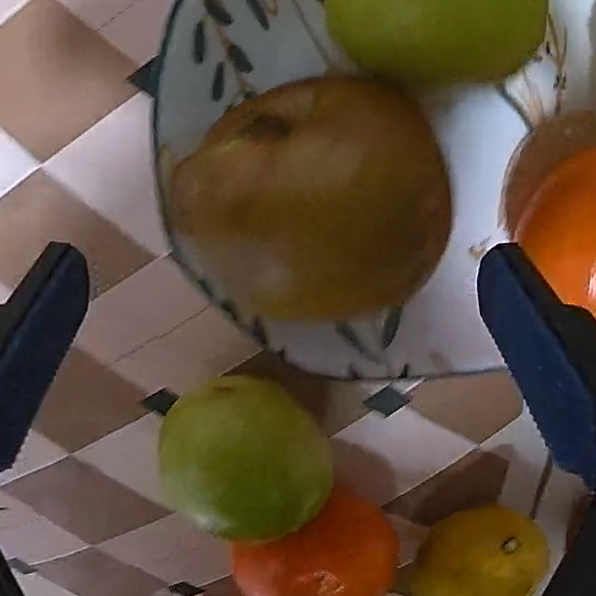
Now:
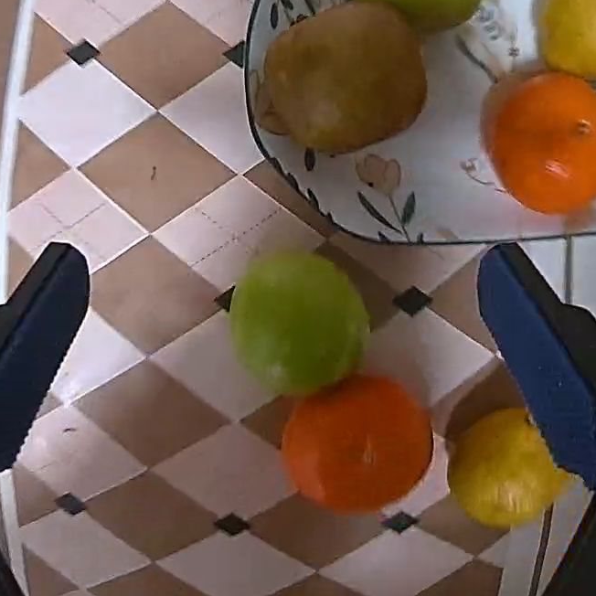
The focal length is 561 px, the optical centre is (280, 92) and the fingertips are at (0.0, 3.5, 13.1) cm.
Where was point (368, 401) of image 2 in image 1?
[326, 538]
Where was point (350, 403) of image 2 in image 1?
[306, 542]
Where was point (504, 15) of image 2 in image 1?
[552, 22]
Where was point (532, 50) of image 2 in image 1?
[586, 86]
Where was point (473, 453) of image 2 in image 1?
[440, 560]
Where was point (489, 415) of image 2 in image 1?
[463, 512]
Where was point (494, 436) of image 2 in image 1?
[465, 554]
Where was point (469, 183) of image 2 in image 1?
[476, 274]
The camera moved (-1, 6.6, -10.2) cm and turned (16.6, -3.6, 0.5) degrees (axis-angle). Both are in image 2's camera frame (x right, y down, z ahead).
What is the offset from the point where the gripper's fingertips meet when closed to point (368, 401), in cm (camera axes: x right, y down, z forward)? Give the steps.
In image 1: (326, 538)
Lens distortion: too large to triangulate
Depth by eye ≈ 19.5 cm
Right of the camera ≈ 3.5 cm
Down from the camera ≈ 12.1 cm
Offset = (right, down, depth) - fingertips = (3.5, 12.1, 19.5) - (0.0, 3.5, 13.1) = (3.5, 8.6, 6.4) cm
Is that point where the fingertips would close? no
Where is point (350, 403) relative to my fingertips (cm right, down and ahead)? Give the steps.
In image 1: (306, 542)
Lens distortion: too large to triangulate
Depth by eye ≈ 19.5 cm
Right of the camera ≈ 2.8 cm
Down from the camera ≈ 12.2 cm
Offset = (right, down, depth) - fingertips = (2.8, 12.2, 19.5) - (0.0, 3.5, 13.1) = (2.8, 8.7, 6.4) cm
Is that point where the fingertips would close? no
